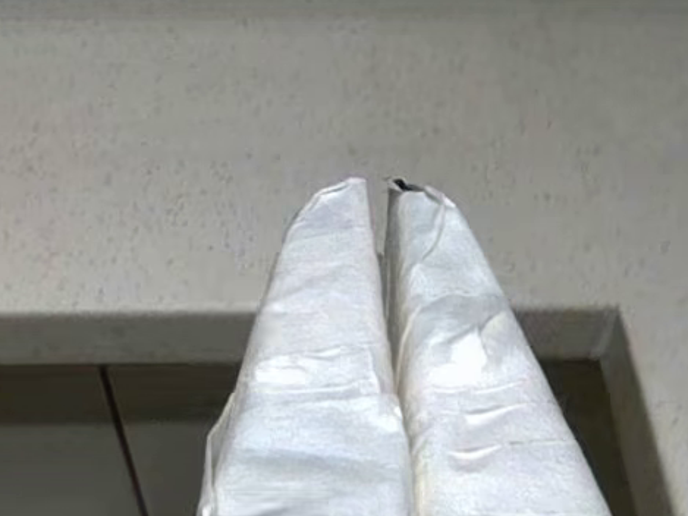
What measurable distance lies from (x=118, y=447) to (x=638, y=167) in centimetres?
29.4

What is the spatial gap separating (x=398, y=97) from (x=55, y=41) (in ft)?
0.581

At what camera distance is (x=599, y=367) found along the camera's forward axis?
1.361 feet

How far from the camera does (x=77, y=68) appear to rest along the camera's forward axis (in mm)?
462

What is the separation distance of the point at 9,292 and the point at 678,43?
0.353 m

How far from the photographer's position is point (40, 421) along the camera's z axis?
46.7cm

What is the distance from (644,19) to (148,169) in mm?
275

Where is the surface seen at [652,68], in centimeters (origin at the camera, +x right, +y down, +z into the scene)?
(15.2, -9.5, 48.2)

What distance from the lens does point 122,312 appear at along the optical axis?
1.232ft

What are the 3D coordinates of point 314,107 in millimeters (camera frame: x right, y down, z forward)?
(-15, -71, 448)

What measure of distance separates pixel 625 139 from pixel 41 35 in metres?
0.294

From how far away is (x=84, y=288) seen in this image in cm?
38.1

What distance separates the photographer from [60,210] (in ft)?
1.326

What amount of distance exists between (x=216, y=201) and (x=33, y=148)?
0.304 ft

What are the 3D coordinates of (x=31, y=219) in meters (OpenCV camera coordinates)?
(-0.136, -0.017, 0.401)

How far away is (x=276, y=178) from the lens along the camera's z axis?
0.419 meters

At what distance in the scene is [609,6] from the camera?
51.5 cm

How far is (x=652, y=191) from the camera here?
43.2 cm
